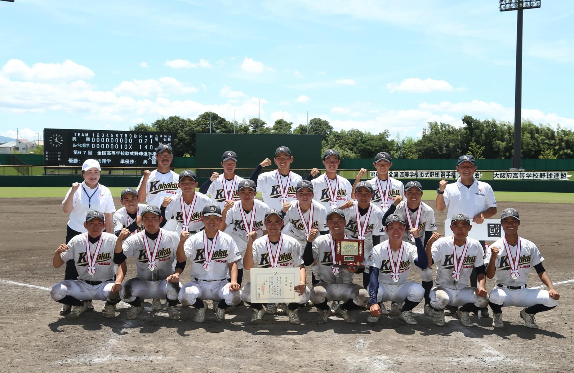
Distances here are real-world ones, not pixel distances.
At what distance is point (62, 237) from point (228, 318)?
29.4 feet

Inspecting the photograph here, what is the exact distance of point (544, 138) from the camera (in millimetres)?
67436

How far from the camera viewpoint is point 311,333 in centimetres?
587

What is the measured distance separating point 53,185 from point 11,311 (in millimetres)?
33273

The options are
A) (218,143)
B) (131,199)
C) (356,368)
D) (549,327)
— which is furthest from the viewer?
(218,143)

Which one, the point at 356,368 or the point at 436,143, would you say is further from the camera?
the point at 436,143

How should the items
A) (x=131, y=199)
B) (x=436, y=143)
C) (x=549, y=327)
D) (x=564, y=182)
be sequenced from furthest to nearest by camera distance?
(x=436, y=143), (x=564, y=182), (x=131, y=199), (x=549, y=327)

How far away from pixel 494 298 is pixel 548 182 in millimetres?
33418

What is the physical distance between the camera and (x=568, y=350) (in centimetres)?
523

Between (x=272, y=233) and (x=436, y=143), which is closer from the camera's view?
(x=272, y=233)

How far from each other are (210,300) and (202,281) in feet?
3.31

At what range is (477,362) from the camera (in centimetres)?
486

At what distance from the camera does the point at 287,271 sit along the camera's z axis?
6.31 metres

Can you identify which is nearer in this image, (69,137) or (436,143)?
(69,137)

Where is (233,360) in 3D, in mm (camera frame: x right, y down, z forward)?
(-532, 1713, 4959)

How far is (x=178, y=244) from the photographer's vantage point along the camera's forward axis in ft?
21.9

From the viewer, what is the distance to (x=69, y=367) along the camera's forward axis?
15.5ft

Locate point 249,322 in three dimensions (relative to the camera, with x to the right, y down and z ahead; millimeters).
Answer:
(-472, 1706, 6313)

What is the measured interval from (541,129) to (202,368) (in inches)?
2975

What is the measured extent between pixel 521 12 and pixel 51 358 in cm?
5008

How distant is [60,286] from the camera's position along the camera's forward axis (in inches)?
253

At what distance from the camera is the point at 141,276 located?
6777 mm

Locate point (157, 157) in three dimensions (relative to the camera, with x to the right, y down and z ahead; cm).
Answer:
(-203, -45, 793)
